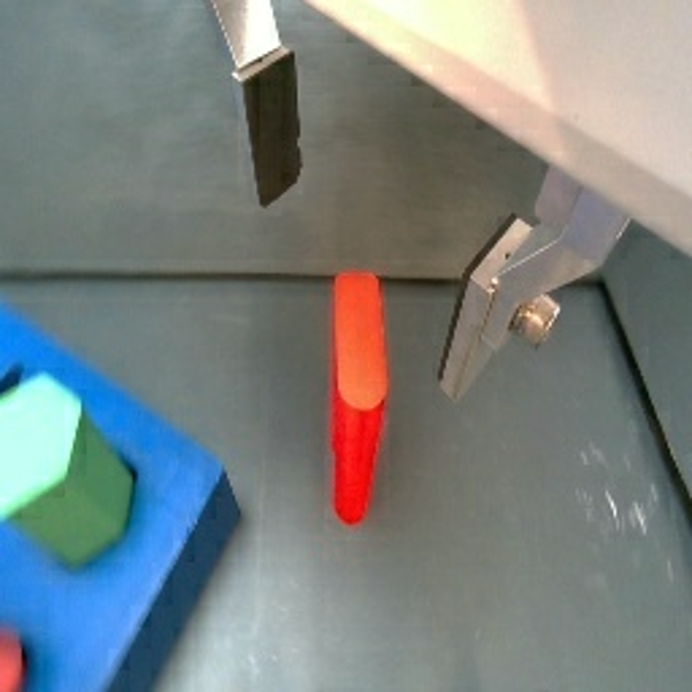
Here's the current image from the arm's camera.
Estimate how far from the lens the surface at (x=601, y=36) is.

about 0.059 meters

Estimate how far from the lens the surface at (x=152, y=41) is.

about 0.285 meters

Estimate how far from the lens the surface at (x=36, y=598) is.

about 0.174 meters

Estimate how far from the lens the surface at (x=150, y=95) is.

about 0.291 meters

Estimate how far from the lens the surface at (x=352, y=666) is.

about 0.210 meters

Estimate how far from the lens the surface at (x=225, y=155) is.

about 0.299 meters

